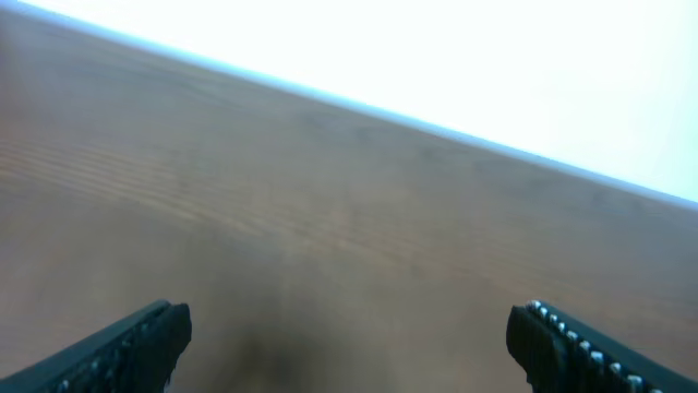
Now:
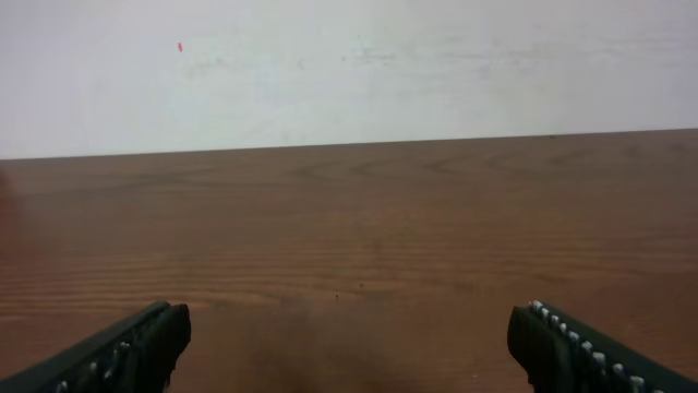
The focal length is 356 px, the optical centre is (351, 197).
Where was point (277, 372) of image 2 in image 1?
[247, 294]
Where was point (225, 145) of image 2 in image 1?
[239, 64]
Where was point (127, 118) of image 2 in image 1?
[148, 2]
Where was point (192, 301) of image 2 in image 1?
[183, 211]
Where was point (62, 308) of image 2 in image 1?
[61, 180]
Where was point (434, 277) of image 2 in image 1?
[398, 254]
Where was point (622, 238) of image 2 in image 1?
[559, 269]
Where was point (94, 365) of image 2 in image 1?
on the gripper
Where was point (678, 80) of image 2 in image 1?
[664, 147]
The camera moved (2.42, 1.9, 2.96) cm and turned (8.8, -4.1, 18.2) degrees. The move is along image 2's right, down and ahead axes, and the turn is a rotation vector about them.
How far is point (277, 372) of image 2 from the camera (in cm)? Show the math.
Match in image 1: (247, 294)
Lens distortion: small
Without the rotation = (247, 294) rotated by (-8.8, 4.1, -18.2) degrees = (314, 379)
Parallax in x = 314 - 277 = 37 px
Pixels from centre = 314 - 351 = -37 px
Depth = (focal length * move right - pixels from centre * move ahead) / parallax = (356 * 2.42 - (-37) * 2.96) / 37 = (861.52 - (-109.52)) / 37 = 971.04 / 37 = 26.2 cm
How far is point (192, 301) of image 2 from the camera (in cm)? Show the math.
Match in image 1: (183, 211)
Lens distortion: small
Without the rotation = (183, 211) rotated by (-8.8, 4.1, -18.2) degrees = (230, 313)
Parallax in x = 230 - 192 = 38 px
Pixels from centre = 230 - 351 = -121 px
Depth = (focal length * move right - pixels from centre * move ahead) / parallax = (356 * 2.42 - (-121) * 2.96) / 38 = (861.52 - (-358.16)) / 38 = 1219.68 / 38 = 32.1 cm
